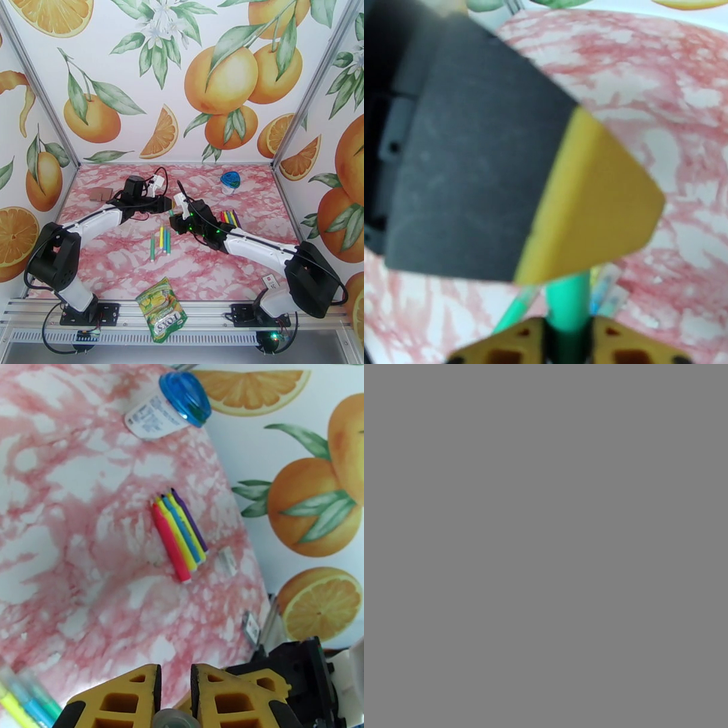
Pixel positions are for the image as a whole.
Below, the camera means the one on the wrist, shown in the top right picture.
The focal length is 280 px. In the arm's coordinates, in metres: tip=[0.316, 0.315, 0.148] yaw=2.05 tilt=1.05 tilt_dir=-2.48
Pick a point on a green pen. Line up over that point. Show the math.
Green pen: pixel (568, 299)
Spot straight below the gripper: (578, 333)
Gap right in the picture ≈ 0.003 m
Gap up in the picture ≈ 0.010 m
Picture right, in the arm's axes = (cos(yaw), sin(yaw)) = (cos(2.05), sin(2.05)) = (-0.461, 0.887)
Picture up, in the arm's axes = (-sin(yaw), cos(yaw)) = (-0.887, -0.461)
Move = gap right × picture right + gap up × picture up = 0.003 × (-0.461, 0.887) + 0.010 × (-0.887, -0.461) = (-0.010, -0.002) m
Target = tip + move = (0.316, 0.315) + (-0.010, -0.002) = (0.306, 0.313) m
Length of the move = √((-0.010)² + (-0.002)²) = 0.010 m
Already lined up (within 0.02 m)? 0.010 < 0.02, so yes
